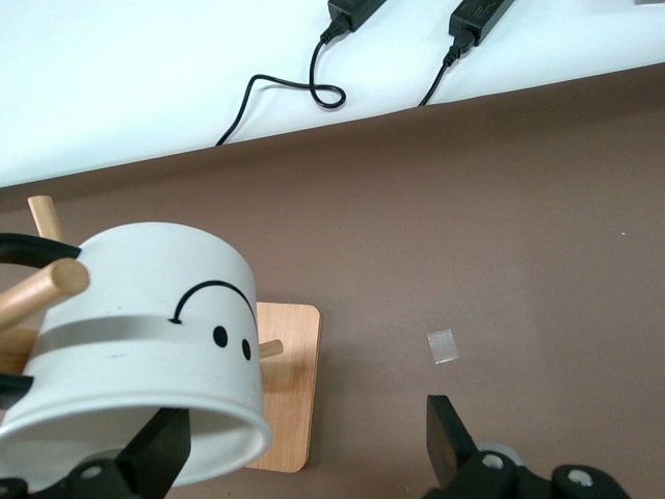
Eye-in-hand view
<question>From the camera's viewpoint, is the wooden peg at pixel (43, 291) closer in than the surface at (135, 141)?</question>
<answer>yep</answer>
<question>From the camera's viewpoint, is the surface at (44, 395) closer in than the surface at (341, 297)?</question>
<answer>yep</answer>
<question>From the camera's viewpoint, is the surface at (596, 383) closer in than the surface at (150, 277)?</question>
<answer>nope</answer>
